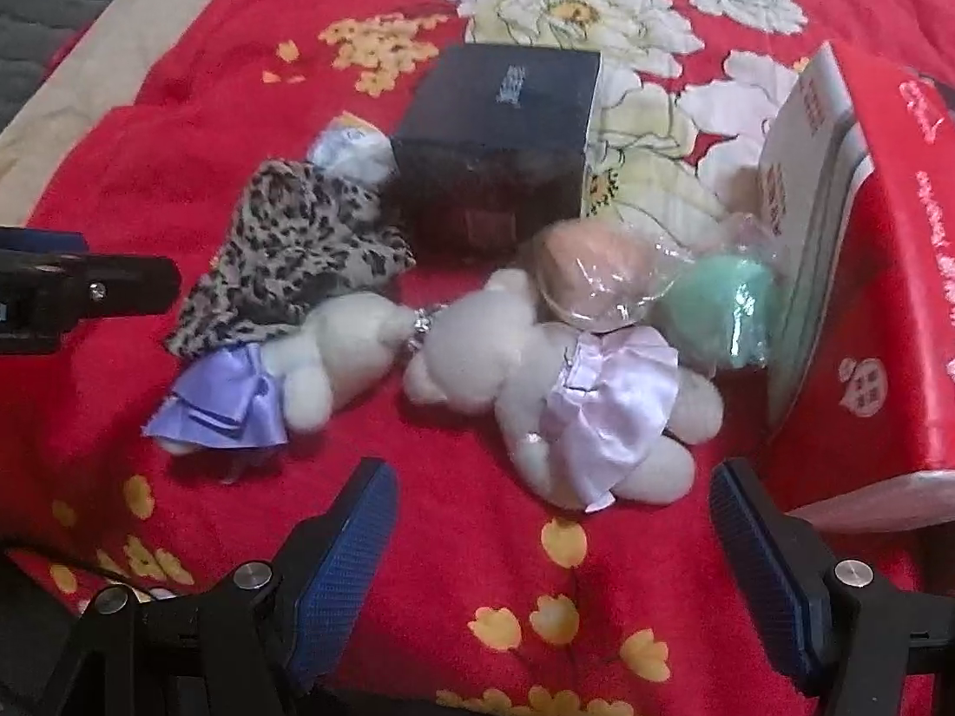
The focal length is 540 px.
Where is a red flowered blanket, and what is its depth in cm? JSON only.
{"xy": [605, 629], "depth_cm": 15.4}
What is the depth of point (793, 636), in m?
0.067
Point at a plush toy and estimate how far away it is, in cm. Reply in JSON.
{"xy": [596, 418], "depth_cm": 16.0}
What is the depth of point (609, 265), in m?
0.177
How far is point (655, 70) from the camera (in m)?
0.285
